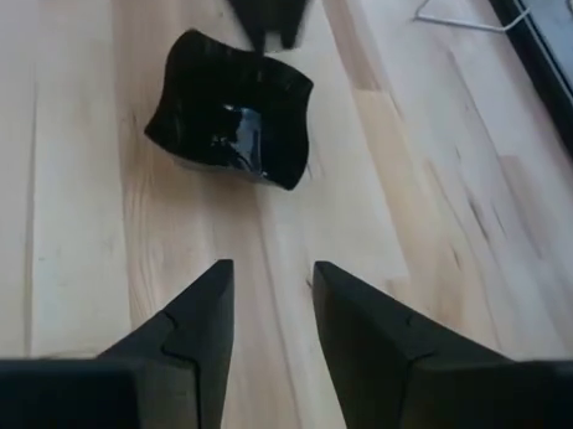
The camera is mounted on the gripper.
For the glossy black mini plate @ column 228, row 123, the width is 0.08 m.
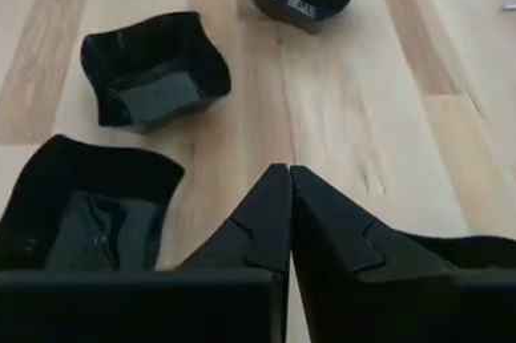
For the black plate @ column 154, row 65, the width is 0.09 m.
